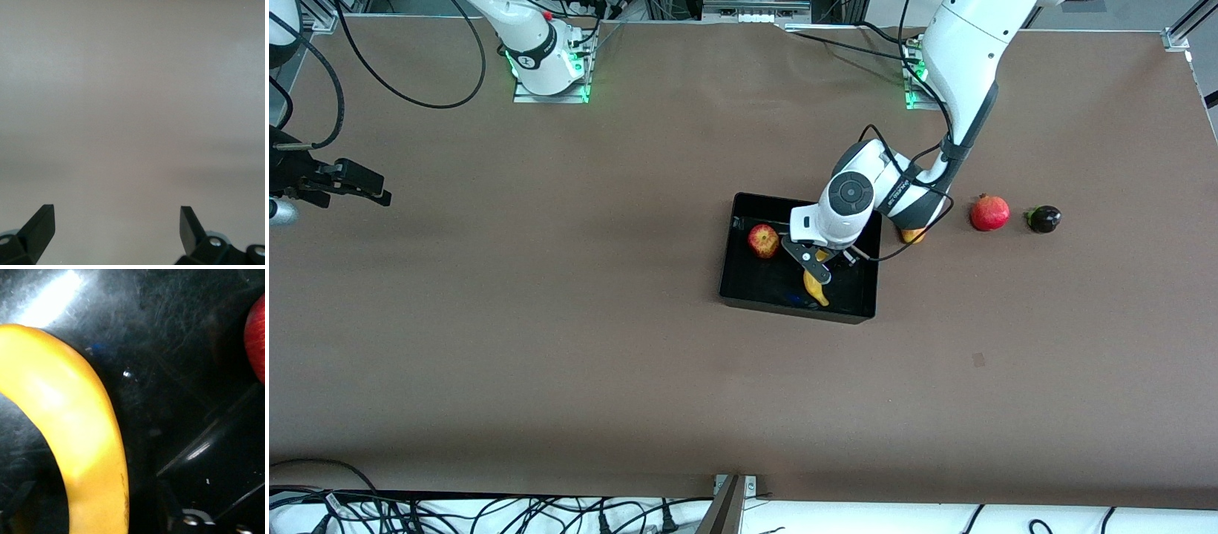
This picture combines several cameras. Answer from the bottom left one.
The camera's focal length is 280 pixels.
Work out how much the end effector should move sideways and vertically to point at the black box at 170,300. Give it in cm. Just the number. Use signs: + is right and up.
(4.1, 11.2)
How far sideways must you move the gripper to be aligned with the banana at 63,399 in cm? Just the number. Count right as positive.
-1.3
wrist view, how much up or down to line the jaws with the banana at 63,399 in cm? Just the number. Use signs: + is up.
6.1
